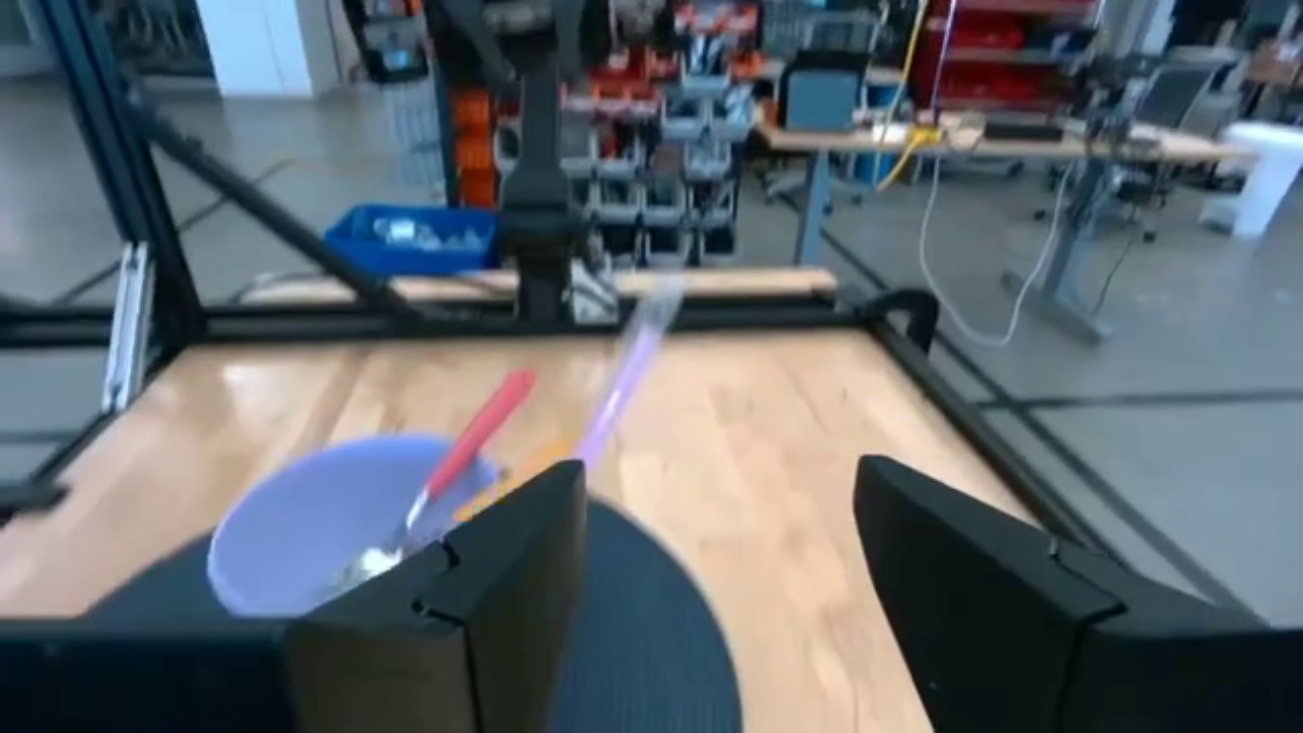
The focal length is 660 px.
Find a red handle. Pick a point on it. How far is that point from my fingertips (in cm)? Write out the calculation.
Where the fingertips would meet: pixel (718, 483), depth ≈ 10.9 cm
Red handle: pixel (518, 383), depth ≈ 41.5 cm
Forward = object depth − fingertip depth = 41.5 − 10.9 = 30.6 cm
Right of the fingertips ≈ -9.6 cm
Down from the fingertips ≈ -1.1 cm
Straight-line distance = √(forward² + right² + down²) = √(30.6² + (-9.6)² + (-1.1)²) = 32.1 cm
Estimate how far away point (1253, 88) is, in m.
4.270
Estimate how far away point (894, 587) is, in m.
0.092
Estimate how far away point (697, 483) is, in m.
0.511
